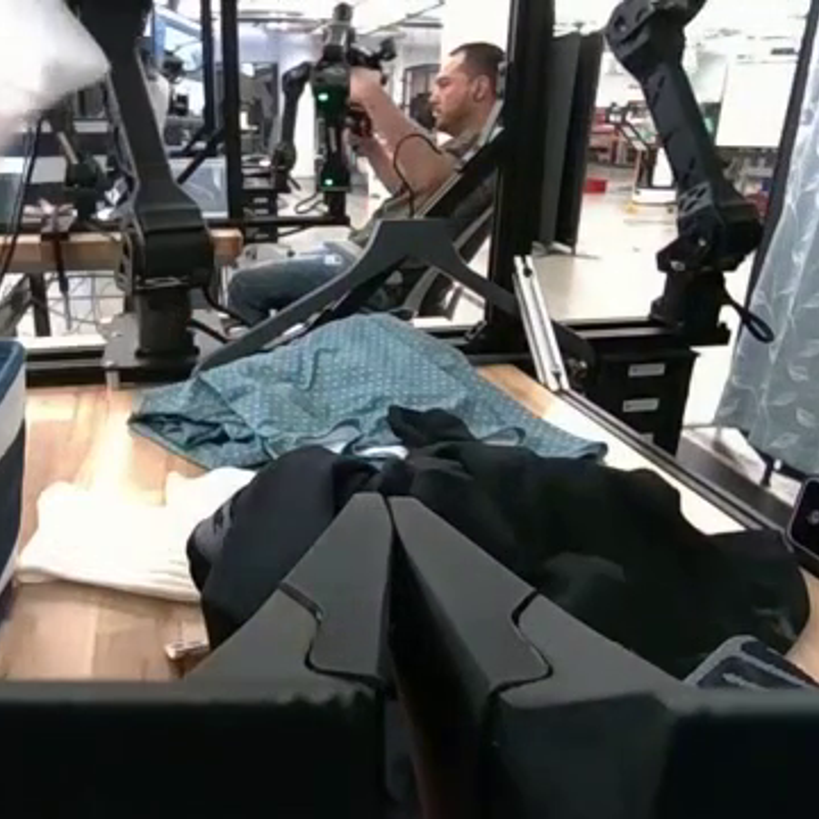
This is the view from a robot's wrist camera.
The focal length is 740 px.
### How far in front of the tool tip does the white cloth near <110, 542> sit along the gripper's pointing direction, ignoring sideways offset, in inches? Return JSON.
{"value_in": 13.6}

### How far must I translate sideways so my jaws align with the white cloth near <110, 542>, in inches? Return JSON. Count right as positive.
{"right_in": -6.0}

